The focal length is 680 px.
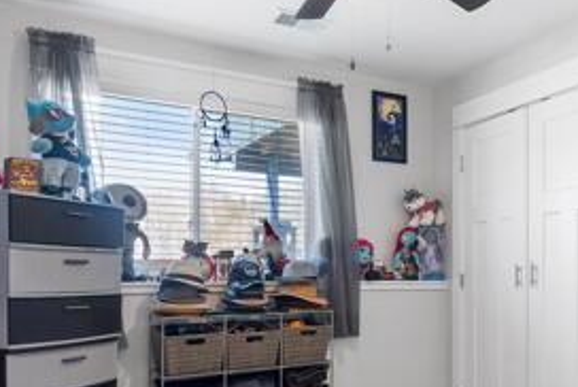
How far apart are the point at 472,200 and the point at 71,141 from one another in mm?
2309

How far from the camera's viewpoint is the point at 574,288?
3312mm

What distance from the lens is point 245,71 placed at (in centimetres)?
408

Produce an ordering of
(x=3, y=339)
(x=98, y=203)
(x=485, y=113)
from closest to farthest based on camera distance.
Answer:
(x=3, y=339)
(x=98, y=203)
(x=485, y=113)

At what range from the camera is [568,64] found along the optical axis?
11.1 ft

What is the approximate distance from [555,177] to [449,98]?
118cm

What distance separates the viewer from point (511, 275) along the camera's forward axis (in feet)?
12.4

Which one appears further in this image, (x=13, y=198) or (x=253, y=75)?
(x=253, y=75)

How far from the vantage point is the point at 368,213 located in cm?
433

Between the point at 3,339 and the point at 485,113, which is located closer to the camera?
the point at 3,339

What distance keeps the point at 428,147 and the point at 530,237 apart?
115 centimetres

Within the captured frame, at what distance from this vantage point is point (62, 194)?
3.09 meters

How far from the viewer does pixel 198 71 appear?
3978mm

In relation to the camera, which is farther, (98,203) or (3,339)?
(98,203)

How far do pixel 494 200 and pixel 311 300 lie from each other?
4.14 ft

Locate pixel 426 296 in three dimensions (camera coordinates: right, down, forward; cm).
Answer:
(89, 67, 429)

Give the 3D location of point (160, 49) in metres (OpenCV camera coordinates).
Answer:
(-0.67, -0.78, 3.87)

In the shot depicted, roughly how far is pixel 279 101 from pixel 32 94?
1319 mm

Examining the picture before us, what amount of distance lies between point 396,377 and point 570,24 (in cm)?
234

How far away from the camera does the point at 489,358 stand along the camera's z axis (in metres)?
3.93

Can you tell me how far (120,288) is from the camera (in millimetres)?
3276

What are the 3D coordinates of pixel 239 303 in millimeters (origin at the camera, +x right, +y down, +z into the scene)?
(-236, 557, 3524)

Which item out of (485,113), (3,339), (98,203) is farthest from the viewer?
(485,113)
